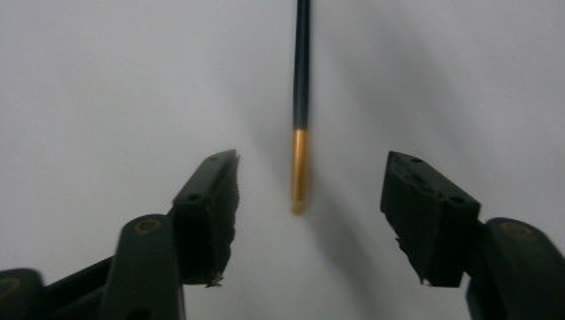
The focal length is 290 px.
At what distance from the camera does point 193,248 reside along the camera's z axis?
0.07 metres

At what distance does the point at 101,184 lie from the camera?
0.16m

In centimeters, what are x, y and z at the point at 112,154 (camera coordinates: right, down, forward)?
(-9.2, -0.3, 15.6)

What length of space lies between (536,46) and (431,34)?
2.05 inches

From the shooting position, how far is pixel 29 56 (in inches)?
6.17

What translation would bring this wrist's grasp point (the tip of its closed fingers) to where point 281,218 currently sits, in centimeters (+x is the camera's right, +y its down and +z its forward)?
(-0.9, 2.4, 4.0)

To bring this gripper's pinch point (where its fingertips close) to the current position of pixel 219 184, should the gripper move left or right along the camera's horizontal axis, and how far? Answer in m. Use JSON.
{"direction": "left", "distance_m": 0.026}

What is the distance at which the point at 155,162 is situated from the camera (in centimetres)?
15.5

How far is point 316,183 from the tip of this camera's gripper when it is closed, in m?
0.04

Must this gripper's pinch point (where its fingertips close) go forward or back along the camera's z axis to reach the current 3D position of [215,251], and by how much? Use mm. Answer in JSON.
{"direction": "back", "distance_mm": 39}

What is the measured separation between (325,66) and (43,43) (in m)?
0.15

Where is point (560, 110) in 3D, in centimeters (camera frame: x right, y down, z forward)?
(14.0, -2.5, 14.5)

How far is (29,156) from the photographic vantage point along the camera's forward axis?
0.519 feet

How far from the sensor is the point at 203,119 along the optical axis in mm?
153

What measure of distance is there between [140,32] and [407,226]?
158mm

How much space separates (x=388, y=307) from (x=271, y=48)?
0.15 metres

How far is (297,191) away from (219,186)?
0.233 feet

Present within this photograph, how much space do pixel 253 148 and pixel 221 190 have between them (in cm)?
7.2

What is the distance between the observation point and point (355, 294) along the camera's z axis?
0.496 feet

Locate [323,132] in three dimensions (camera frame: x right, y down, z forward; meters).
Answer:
(0.021, -0.014, 0.150)

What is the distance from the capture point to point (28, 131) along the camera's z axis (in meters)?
0.16

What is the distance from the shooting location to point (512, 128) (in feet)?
0.48
